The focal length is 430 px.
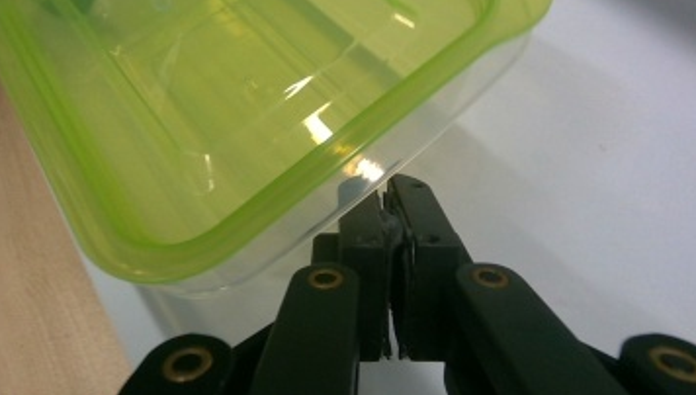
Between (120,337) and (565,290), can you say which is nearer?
(565,290)

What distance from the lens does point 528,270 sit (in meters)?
0.125

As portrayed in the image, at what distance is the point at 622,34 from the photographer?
150 millimetres

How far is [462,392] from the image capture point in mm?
69

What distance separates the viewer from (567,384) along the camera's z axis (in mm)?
49

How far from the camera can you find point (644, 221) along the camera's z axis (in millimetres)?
125

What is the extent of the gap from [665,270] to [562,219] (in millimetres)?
29

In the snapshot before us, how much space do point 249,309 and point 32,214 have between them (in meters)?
0.119

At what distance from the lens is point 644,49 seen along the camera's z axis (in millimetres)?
146

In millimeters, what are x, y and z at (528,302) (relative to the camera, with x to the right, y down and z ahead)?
(27, 16, 65)

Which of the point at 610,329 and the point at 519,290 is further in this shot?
the point at 610,329

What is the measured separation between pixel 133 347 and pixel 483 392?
10.9cm

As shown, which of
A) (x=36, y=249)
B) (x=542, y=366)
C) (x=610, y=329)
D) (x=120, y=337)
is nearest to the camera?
(x=542, y=366)

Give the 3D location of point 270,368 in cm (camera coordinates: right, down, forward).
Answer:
(-0.9, 2.1, 5.3)

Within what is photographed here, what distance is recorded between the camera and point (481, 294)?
67mm

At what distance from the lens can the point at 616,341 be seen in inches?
4.53

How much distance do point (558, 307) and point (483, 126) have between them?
0.061m

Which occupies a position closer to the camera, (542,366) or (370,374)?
(542,366)

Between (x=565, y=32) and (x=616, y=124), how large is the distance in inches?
1.59

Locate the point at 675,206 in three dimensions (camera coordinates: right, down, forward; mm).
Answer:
(97, 3, 126)

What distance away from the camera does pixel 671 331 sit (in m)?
0.114

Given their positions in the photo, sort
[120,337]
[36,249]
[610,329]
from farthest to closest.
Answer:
[36,249] → [120,337] → [610,329]

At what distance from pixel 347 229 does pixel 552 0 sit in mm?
133
